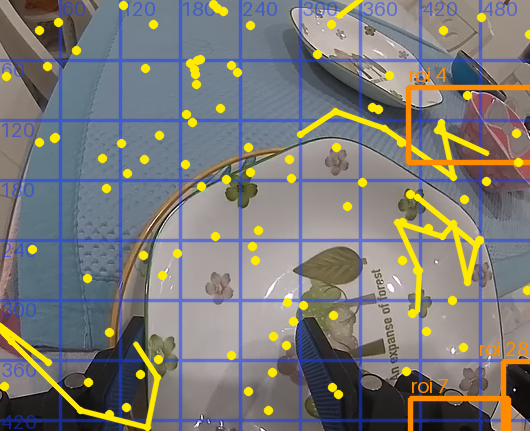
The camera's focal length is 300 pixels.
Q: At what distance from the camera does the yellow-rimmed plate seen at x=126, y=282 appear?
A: roughly 105 mm
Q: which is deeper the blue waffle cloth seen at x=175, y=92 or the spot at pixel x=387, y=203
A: the blue waffle cloth seen at x=175, y=92
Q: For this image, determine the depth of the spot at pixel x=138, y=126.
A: roughly 169 mm
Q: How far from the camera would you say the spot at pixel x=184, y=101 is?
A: roughly 192 mm
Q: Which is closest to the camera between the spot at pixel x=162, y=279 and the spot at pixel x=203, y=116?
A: the spot at pixel x=162, y=279
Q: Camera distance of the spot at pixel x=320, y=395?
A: roughly 81 mm
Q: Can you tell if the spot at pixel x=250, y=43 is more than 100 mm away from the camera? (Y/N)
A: Y
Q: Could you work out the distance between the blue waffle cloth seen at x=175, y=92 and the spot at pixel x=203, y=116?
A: roughly 31 mm
